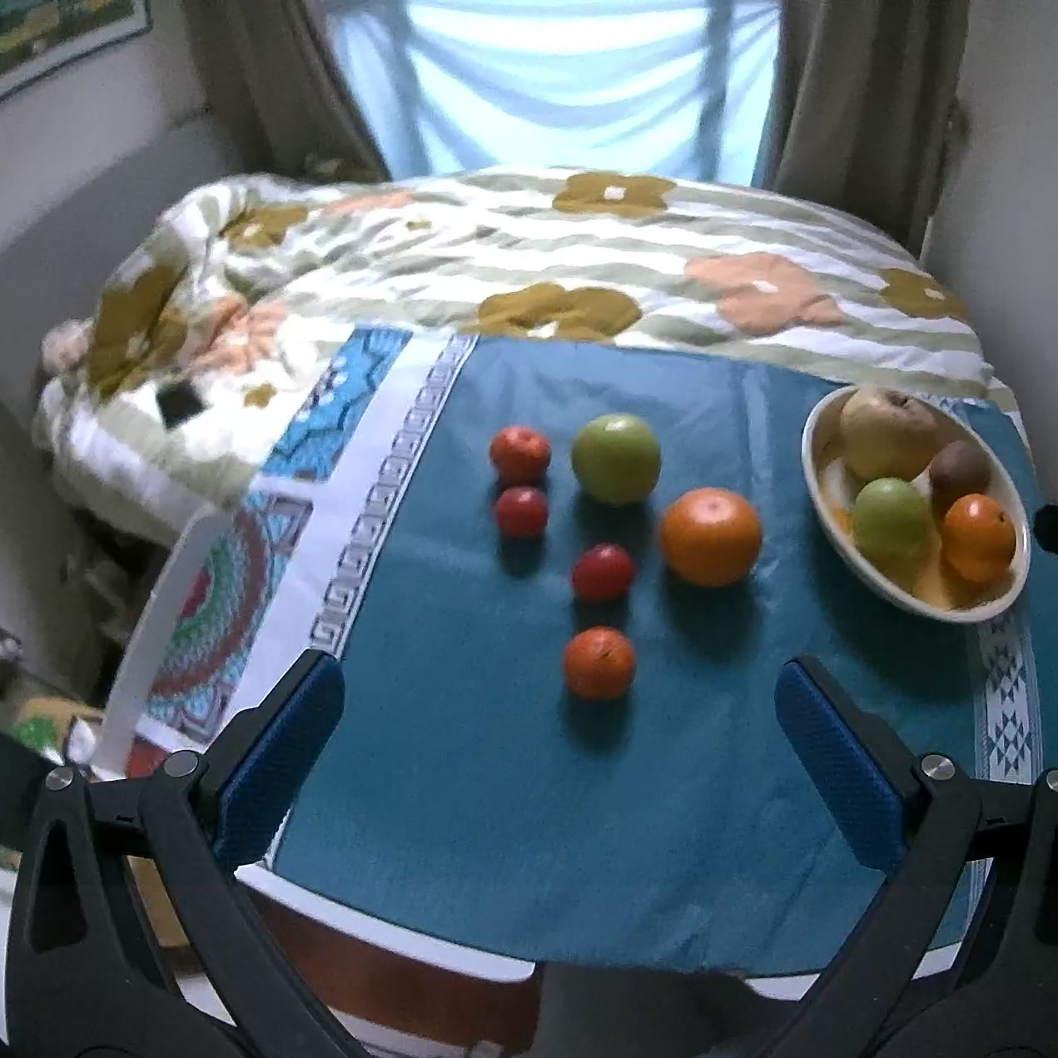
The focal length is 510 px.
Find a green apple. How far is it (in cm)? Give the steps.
Position in the image: (613, 456)
Opposite edges: (615, 414), (615, 504)
Apparent size = 504 - 414 = 90 px
True size ≈ 5.3 cm
Depth = focal length × true size / apparent size = 510 × 5.3 / 90 = 30.0 cm
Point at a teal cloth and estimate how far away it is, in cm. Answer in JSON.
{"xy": [474, 806], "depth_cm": 21.6}
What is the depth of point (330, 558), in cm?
29.9
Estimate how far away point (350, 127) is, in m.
1.162
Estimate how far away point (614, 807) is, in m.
0.215
